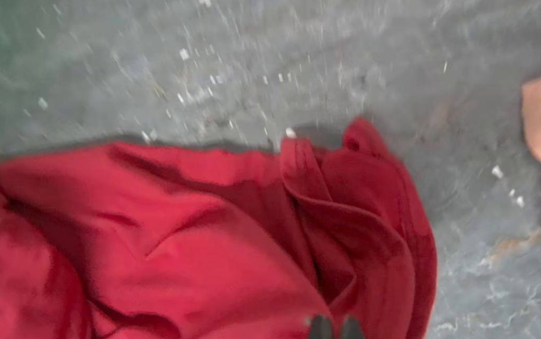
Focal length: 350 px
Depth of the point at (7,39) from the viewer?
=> 39 cm
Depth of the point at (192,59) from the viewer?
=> 33 cm
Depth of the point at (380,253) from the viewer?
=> 24 cm
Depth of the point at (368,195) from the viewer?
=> 24 cm
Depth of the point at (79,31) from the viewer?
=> 37 cm
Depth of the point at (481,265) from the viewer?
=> 23 cm
